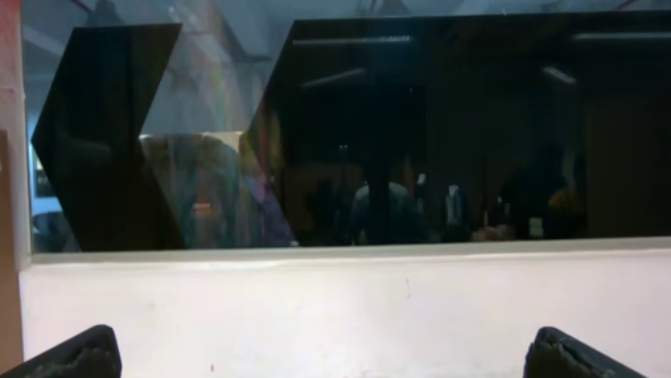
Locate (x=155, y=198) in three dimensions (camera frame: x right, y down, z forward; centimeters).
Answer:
(-33.9, 1.9, 79.1)

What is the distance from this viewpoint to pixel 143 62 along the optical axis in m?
0.78

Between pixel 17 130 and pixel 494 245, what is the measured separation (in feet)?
2.91

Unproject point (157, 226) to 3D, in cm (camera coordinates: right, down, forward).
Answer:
(-33.5, 7.1, 79.3)

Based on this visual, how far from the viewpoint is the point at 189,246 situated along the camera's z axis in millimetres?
795

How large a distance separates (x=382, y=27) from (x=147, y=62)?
0.44 metres

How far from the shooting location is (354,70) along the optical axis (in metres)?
0.79

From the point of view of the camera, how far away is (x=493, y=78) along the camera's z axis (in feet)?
2.63

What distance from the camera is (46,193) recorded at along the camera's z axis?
782 mm

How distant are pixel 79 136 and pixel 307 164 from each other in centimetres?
42.8

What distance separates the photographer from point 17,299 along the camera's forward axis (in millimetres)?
723

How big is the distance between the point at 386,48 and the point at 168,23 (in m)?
0.40

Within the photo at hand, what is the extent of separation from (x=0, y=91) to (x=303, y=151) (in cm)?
52.3

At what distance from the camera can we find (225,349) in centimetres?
75.4

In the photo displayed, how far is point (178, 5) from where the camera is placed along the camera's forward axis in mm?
775

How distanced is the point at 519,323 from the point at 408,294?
0.673 ft

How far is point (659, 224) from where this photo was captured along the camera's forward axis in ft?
2.70

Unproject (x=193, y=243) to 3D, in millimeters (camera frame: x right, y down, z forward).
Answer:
(-268, 103, 795)
